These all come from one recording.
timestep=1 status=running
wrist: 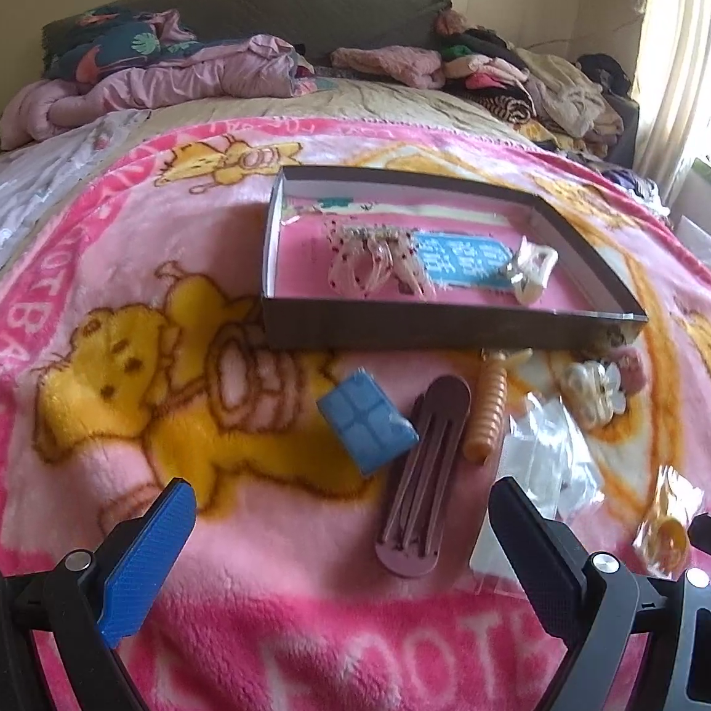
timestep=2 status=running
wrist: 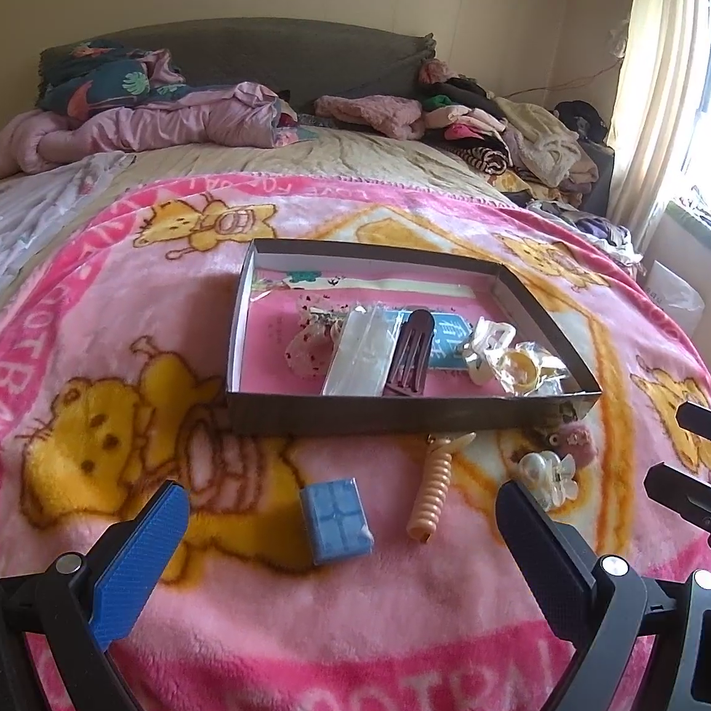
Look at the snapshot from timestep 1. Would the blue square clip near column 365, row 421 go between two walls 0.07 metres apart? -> yes
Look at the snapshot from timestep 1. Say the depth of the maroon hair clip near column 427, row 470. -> 0.183 metres
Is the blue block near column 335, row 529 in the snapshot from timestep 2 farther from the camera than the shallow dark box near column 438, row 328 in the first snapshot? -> no
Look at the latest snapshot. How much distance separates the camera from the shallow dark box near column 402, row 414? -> 0.246 metres
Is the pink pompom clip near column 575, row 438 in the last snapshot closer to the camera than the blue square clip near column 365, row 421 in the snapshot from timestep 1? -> no
